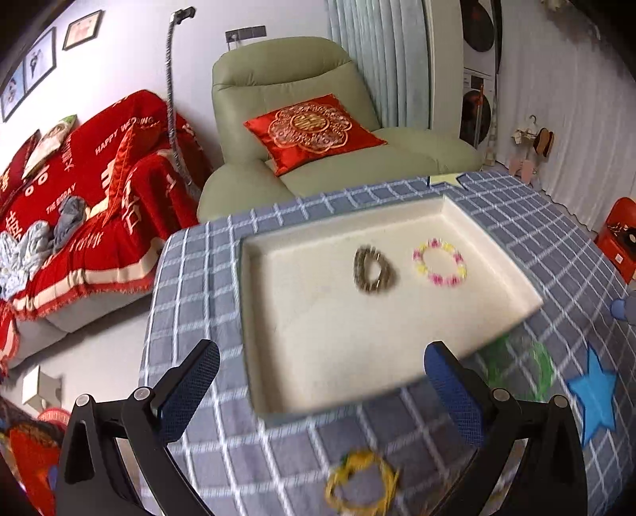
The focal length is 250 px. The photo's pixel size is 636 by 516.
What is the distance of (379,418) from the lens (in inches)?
6.33

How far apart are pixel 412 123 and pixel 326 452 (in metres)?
1.28

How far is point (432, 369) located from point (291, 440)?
0.13 metres

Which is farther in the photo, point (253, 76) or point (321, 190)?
point (253, 76)

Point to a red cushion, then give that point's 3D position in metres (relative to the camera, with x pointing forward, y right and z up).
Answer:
(314,129), at (0.767, -0.023, 0.503)

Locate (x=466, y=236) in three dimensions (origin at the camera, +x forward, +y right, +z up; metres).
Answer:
(0.284, 0.193, 0.046)

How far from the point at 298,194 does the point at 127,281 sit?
693 mm

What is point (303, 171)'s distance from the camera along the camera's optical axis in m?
0.72

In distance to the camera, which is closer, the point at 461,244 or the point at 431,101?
the point at 461,244

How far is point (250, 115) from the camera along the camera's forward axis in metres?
0.87

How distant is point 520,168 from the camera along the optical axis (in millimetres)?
1461

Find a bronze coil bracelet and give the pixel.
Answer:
[374,269]

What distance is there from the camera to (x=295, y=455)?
146 mm

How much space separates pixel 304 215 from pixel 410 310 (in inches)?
8.55

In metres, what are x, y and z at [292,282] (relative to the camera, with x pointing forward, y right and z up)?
(0.264, -0.031, -0.012)

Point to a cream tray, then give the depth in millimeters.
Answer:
(497, 254), 234 millimeters

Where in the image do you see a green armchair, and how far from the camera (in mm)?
(338, 174), 660 mm

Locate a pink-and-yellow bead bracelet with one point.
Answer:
[439, 262]

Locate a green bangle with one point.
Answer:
[517,367]

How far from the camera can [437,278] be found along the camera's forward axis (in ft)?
0.80

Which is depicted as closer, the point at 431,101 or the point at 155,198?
the point at 155,198

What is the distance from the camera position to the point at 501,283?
23.0 centimetres

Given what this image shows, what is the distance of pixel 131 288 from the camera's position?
0.70m
